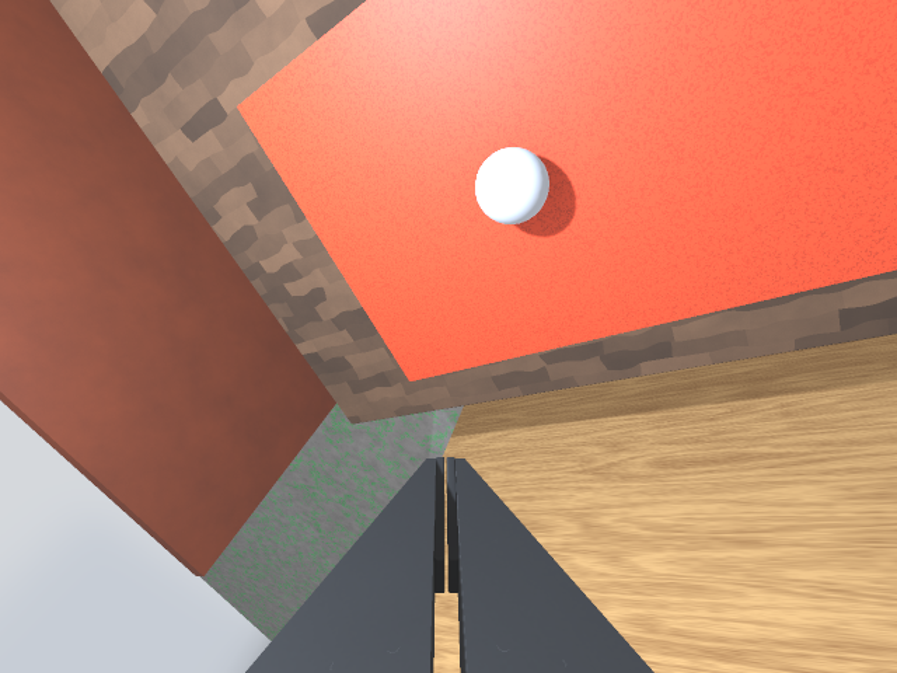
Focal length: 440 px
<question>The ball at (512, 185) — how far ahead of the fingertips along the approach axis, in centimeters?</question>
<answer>28.7 centimeters.</answer>
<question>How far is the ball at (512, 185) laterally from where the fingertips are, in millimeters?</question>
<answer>58 millimeters to the right.</answer>
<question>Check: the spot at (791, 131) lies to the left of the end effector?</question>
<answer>No.</answer>
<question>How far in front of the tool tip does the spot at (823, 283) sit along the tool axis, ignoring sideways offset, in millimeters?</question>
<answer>276 millimeters.</answer>
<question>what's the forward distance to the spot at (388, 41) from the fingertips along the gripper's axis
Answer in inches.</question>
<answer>14.5 inches.</answer>
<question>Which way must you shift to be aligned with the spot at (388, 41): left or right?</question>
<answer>Left.</answer>
